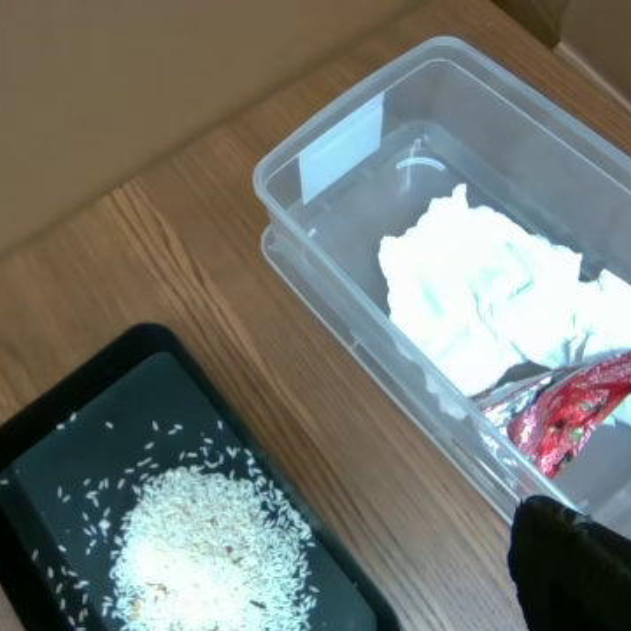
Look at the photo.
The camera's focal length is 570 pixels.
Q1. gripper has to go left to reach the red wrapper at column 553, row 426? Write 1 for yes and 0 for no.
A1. 0

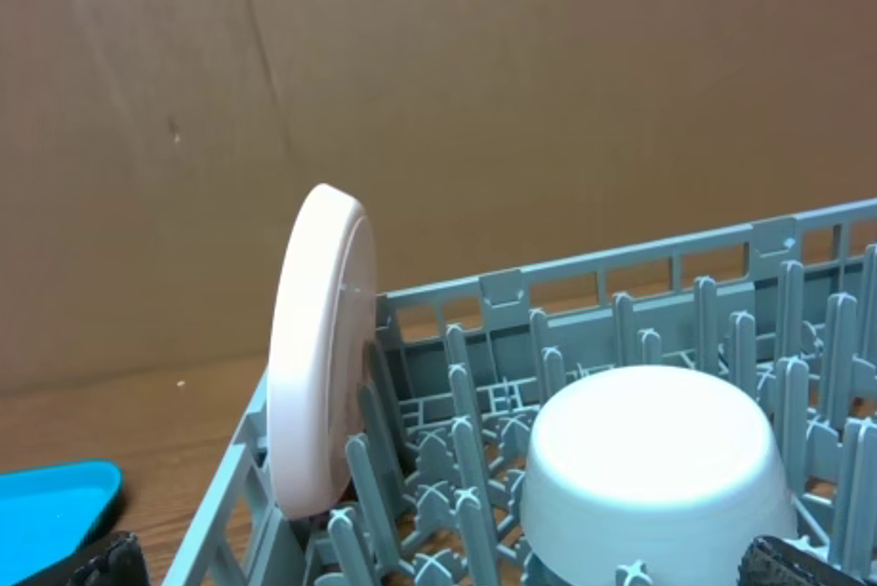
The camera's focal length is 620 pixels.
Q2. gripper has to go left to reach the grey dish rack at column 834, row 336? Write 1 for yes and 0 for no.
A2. 0

